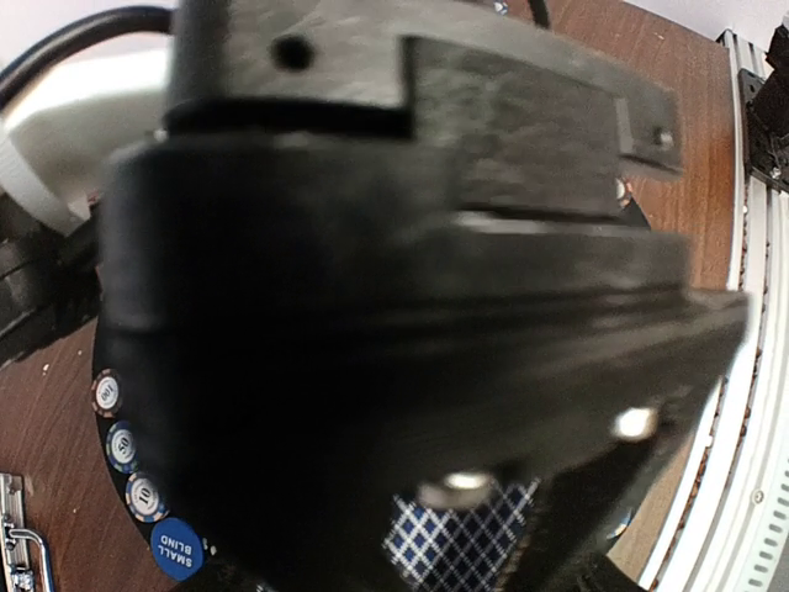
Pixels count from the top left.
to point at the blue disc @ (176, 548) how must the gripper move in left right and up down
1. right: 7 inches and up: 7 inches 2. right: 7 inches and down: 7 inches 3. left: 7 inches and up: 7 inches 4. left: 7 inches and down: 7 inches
4.

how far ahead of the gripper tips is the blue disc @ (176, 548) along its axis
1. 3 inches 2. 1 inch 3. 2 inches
1.

